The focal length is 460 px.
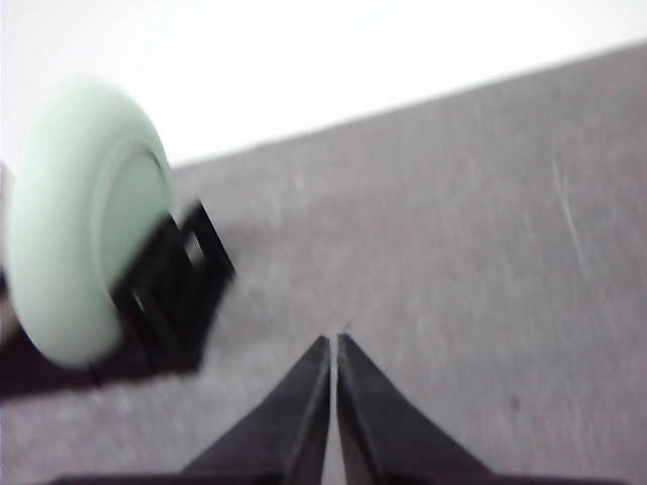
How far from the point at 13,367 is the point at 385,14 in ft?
1.95

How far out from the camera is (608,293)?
286 mm

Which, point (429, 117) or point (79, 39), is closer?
point (429, 117)

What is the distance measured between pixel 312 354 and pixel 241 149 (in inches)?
26.25

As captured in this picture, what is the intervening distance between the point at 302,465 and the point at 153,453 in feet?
0.84

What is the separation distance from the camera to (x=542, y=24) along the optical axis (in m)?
0.62

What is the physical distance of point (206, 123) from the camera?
73.2 centimetres

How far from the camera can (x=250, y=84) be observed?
694mm

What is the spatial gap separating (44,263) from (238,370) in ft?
0.46

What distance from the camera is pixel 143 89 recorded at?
2.319 feet

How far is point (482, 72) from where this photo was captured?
66.4 centimetres

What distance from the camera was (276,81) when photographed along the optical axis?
2.260 feet

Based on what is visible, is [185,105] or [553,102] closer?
[553,102]

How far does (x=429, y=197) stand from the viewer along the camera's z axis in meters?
0.45

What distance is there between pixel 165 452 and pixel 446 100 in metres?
0.56

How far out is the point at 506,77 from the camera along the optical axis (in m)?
0.66

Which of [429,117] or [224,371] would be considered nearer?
[224,371]

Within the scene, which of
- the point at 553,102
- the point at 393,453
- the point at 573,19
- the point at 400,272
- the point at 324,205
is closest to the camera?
the point at 393,453

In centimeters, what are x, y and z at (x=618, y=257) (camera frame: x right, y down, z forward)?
(19.3, 1.1, 31.0)

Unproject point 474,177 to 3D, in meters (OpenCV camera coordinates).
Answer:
(0.141, -0.063, 0.453)

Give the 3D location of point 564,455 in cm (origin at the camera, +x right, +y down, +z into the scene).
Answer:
(10.9, 10.1, 21.6)

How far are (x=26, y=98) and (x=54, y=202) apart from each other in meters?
0.60

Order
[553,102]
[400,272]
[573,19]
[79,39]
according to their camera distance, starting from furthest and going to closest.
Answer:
[79,39] > [573,19] > [553,102] > [400,272]
